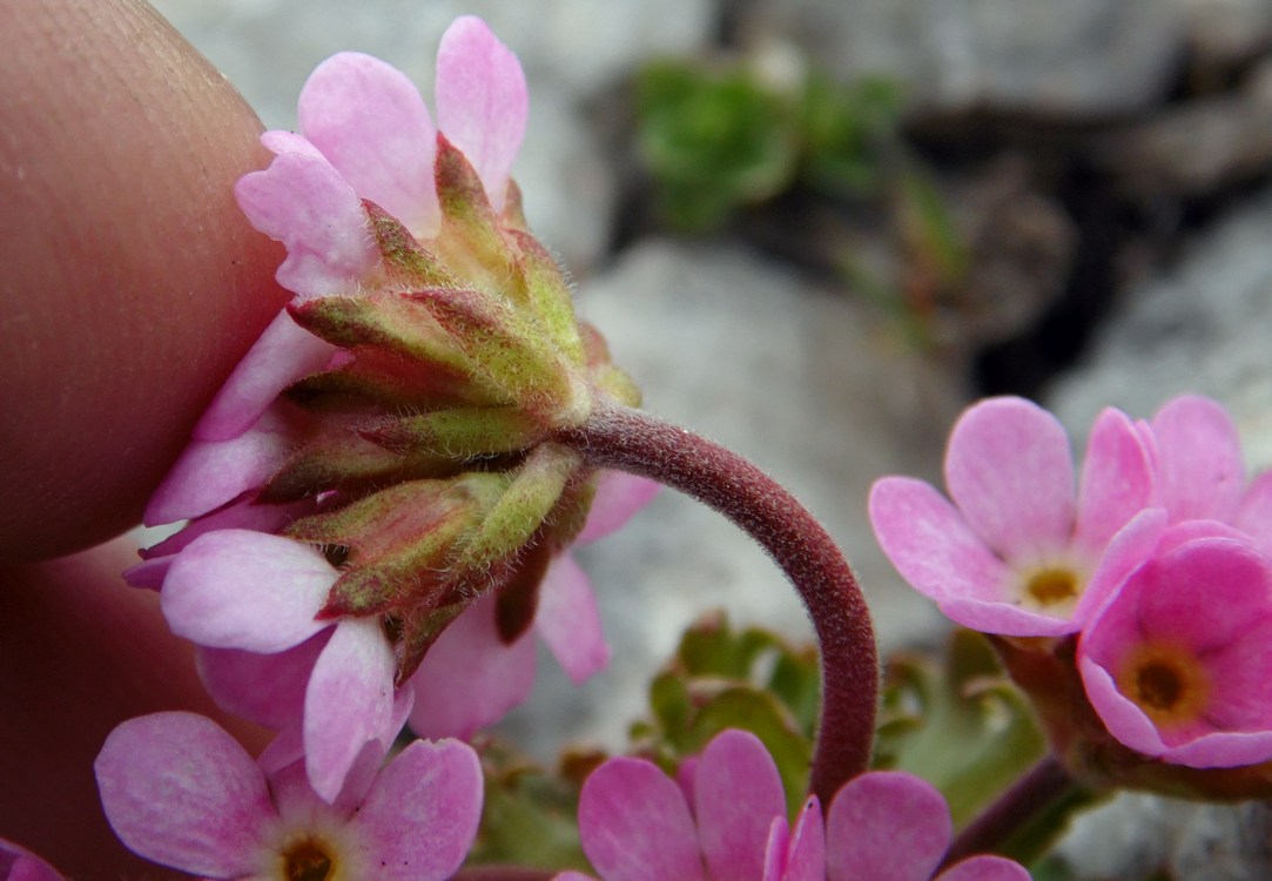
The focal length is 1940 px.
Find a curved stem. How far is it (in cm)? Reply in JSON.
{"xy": [791, 555], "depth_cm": 5.7}
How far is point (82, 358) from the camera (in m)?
0.056
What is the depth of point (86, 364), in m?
0.056
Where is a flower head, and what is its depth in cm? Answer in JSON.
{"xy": [1021, 518], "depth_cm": 6.1}
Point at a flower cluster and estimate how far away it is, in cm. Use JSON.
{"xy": [396, 430], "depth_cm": 5.5}
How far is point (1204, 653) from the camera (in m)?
0.057
